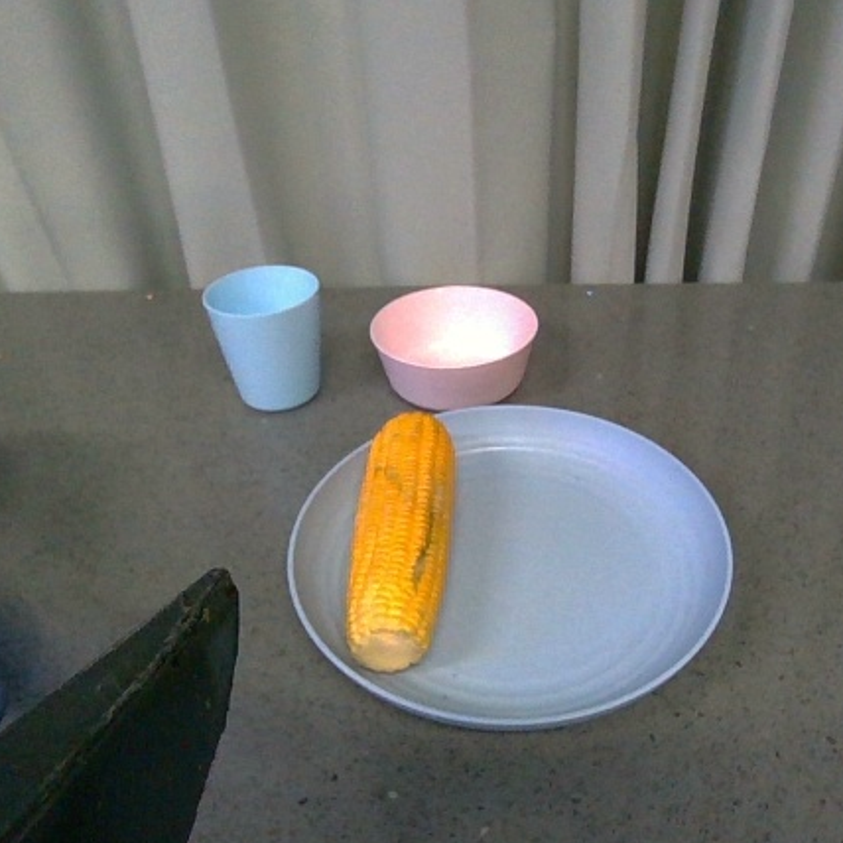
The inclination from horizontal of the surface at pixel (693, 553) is 40 degrees.
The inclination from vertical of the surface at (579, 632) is 89 degrees.
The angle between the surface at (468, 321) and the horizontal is 58 degrees.
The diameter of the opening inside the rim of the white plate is 21.2 cm.
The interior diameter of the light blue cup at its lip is 7.0 cm.
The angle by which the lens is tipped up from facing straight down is 56 degrees.
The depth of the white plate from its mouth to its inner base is 2.3 cm.
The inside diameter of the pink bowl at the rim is 10.7 cm.
